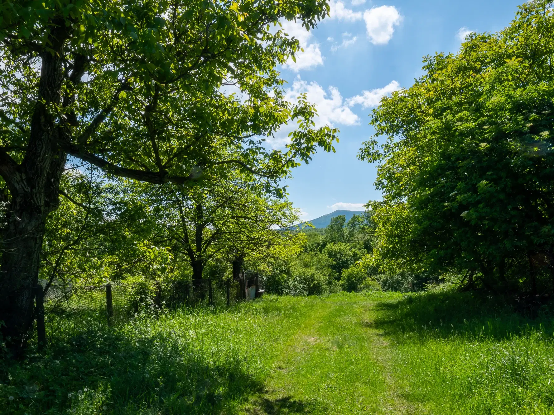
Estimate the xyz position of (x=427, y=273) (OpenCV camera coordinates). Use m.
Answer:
(5.08, 2.23, 11.71)

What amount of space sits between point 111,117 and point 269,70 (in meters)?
3.72

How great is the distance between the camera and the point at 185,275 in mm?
18206

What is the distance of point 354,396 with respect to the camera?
18.1 feet

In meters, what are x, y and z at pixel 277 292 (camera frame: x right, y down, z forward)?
(0.00, 7.26, 29.00)

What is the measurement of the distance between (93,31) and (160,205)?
25.4 feet

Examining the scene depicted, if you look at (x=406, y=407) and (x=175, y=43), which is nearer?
(x=406, y=407)

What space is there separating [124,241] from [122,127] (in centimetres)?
258

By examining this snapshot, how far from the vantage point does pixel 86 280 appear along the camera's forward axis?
8578 mm

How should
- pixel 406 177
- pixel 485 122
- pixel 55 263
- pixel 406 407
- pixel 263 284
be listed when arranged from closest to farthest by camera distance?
pixel 406 407 < pixel 55 263 < pixel 485 122 < pixel 406 177 < pixel 263 284

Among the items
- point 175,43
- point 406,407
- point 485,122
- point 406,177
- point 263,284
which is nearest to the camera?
point 406,407

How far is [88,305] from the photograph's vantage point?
9955 mm

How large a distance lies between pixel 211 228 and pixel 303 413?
12.5 metres

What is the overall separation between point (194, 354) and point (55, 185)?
4.35 meters

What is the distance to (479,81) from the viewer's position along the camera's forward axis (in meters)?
12.1

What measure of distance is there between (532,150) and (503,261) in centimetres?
403

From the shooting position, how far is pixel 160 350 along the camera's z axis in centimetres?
663

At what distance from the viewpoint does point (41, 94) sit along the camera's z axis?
618cm

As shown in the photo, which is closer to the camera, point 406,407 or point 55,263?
point 406,407

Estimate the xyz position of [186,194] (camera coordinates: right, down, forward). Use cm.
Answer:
(-206, -30, 768)

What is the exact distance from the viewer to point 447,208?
9605mm

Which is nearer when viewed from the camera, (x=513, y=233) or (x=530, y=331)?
(x=530, y=331)

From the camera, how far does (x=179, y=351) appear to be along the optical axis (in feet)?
22.3
